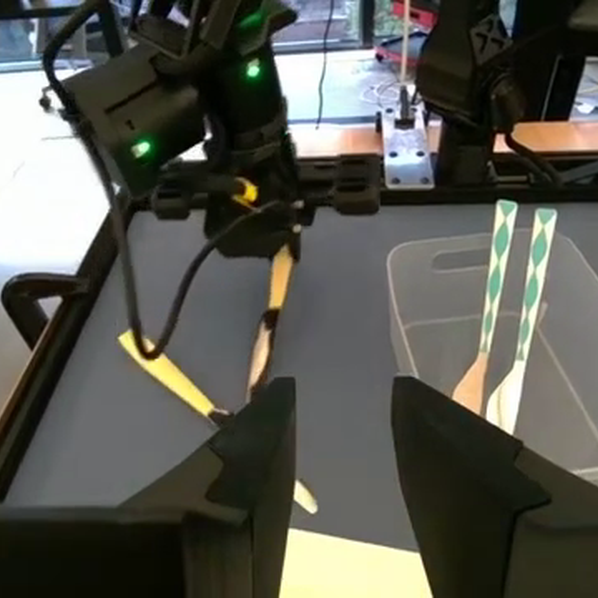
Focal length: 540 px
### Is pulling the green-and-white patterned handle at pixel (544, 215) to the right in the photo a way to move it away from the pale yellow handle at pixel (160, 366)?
Yes.

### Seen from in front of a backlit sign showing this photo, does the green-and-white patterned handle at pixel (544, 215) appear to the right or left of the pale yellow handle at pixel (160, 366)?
Right.

